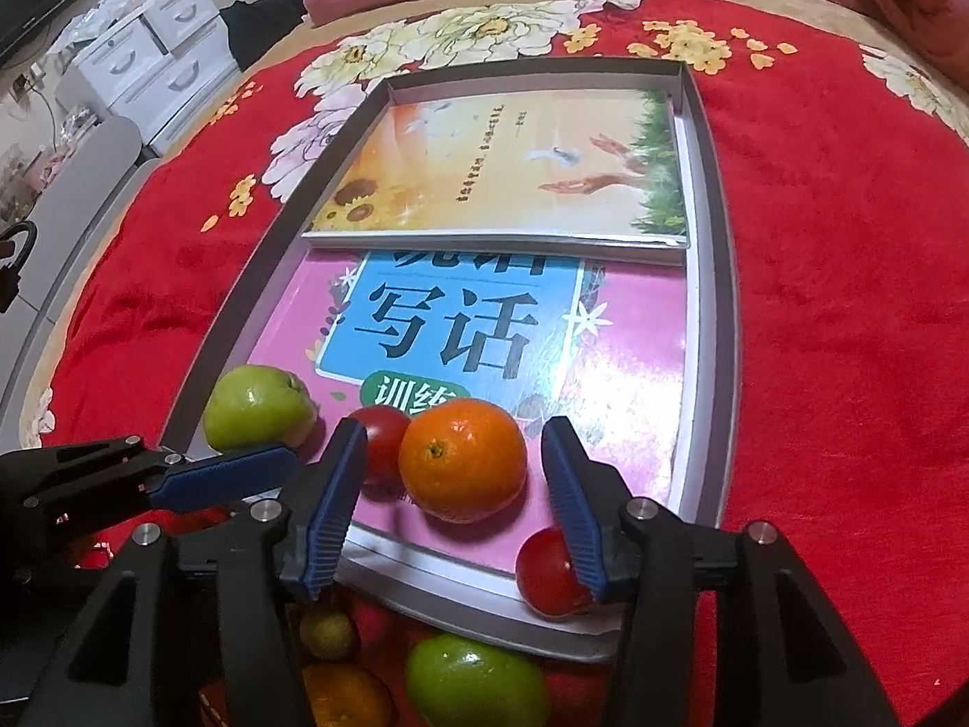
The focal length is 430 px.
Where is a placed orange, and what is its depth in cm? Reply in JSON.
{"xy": [464, 453], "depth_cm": 11.7}
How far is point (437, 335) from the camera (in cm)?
18.7
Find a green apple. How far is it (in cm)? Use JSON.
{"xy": [256, 406], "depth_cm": 15.3}
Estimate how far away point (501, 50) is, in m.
0.31
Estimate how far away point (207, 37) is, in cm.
105.9
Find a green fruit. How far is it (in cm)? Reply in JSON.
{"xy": [453, 669], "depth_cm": 9.4}
